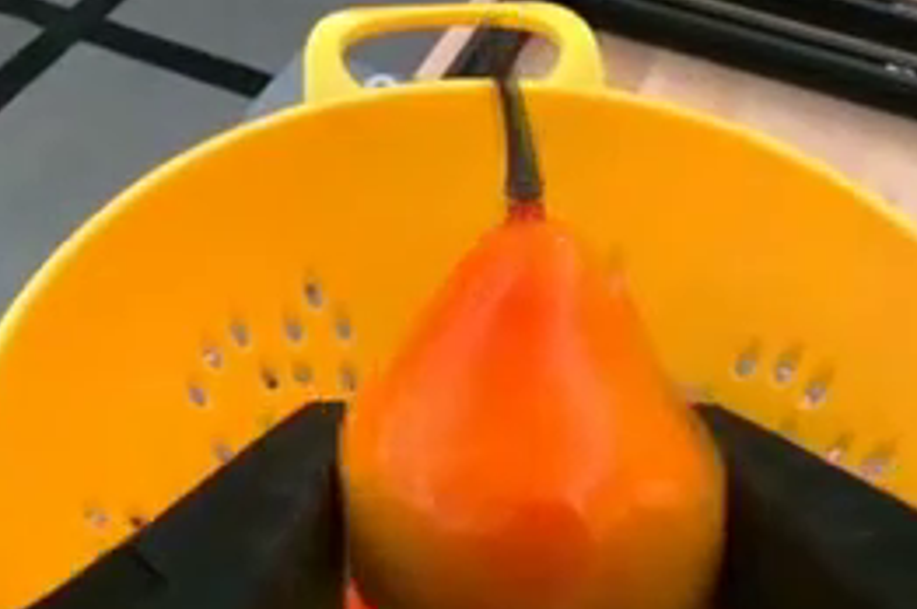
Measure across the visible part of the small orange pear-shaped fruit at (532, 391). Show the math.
True size ≈ 2.5 cm
Edge pixels: (345, 495), (642, 331)
Size in the image = √((642 − 345)² + (495 − 331)²) = 339 px
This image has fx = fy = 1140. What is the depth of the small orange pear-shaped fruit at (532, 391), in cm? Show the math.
Distance = focal length × true size ÷ size in the image = 1140 × 2.5 ÷ 339 = 8.4 cm
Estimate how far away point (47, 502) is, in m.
0.151
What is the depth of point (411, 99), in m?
0.196
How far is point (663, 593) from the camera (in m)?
0.081
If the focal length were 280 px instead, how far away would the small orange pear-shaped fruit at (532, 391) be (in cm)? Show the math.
Distance = focal length × true size ÷ size in the image = 280 × 2.5 ÷ 339 = 2.1 cm
